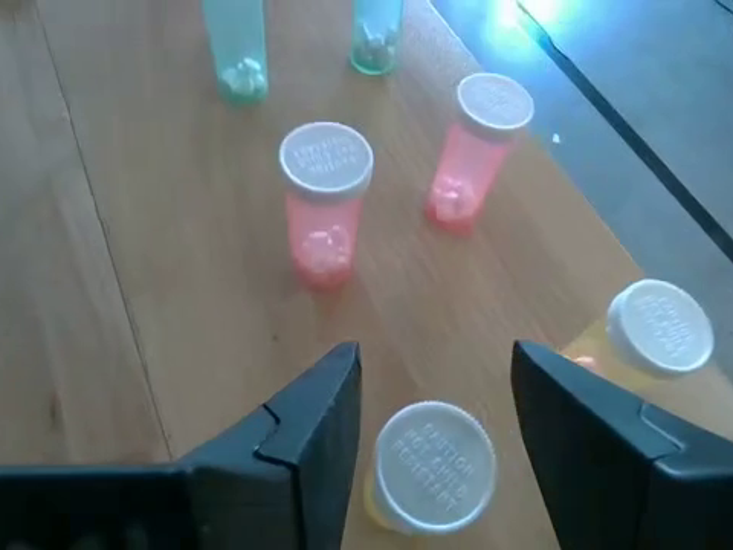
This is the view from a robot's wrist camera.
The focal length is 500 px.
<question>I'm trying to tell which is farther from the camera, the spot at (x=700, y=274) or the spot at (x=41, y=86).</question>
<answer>The spot at (x=700, y=274) is the more distant one.</answer>
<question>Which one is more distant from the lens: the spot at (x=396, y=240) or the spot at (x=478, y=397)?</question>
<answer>It would be the spot at (x=396, y=240).</answer>
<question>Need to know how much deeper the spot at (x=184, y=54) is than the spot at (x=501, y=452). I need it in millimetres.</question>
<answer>73 mm.</answer>
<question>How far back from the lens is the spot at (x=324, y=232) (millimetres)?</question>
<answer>Its depth is about 156 mm.</answer>
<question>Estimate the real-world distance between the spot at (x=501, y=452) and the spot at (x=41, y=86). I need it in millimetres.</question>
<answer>About 450 mm apart.</answer>
